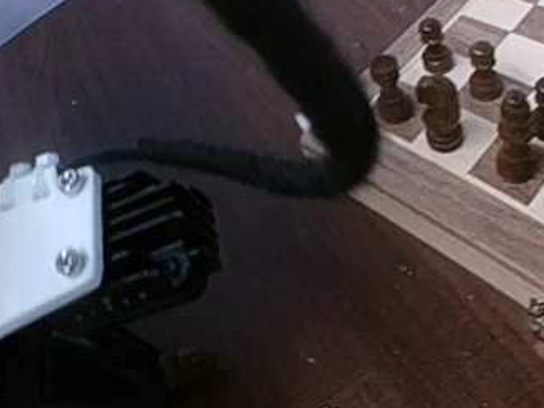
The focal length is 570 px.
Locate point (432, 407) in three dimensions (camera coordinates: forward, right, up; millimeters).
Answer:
(202, 62, -77)

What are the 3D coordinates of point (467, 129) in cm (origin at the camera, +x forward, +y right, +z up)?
(24.2, 8.7, 3.4)

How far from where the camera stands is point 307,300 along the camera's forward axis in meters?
0.249

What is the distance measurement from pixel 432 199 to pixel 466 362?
0.067 m

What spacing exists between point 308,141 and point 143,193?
0.169m

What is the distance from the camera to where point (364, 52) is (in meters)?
0.333

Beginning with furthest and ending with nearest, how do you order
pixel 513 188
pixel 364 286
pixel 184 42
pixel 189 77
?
pixel 184 42
pixel 189 77
pixel 364 286
pixel 513 188

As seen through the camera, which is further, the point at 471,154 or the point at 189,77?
the point at 189,77

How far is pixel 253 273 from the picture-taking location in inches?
10.50

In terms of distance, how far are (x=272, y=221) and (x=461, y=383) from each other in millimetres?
122

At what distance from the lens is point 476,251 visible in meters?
0.211

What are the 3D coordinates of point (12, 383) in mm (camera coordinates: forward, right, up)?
(162, -83, -57)

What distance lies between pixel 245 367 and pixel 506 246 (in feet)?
0.394

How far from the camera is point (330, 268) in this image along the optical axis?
0.834 feet

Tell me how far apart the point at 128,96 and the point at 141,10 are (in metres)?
0.120

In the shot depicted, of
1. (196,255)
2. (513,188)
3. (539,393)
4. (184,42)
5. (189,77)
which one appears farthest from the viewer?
(184,42)

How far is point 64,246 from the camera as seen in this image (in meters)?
0.140

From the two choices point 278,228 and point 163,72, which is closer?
point 278,228

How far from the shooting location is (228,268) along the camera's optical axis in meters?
0.274

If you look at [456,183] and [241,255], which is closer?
[456,183]

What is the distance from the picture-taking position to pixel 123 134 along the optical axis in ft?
1.206

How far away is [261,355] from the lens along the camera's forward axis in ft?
0.787

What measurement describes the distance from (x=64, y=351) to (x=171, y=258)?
7.8 centimetres
